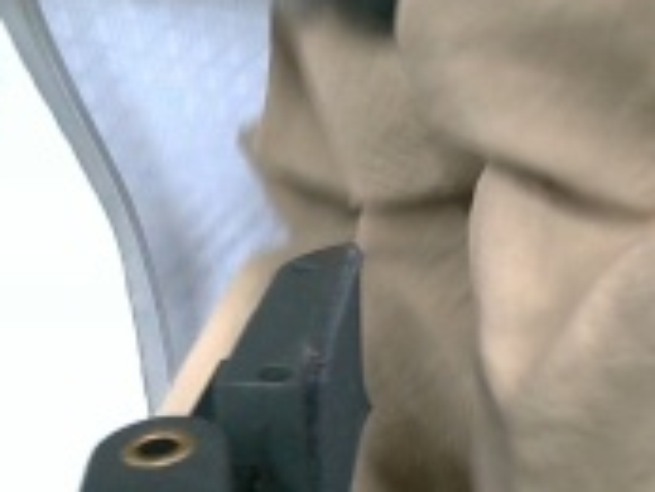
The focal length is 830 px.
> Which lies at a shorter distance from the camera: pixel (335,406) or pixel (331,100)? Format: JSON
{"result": "pixel (335,406)"}
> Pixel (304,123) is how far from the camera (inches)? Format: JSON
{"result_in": 5.6}
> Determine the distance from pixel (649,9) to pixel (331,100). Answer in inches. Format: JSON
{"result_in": 1.8}
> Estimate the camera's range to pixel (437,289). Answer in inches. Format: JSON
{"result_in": 4.7}
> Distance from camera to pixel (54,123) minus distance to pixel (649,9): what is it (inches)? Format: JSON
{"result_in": 5.3}
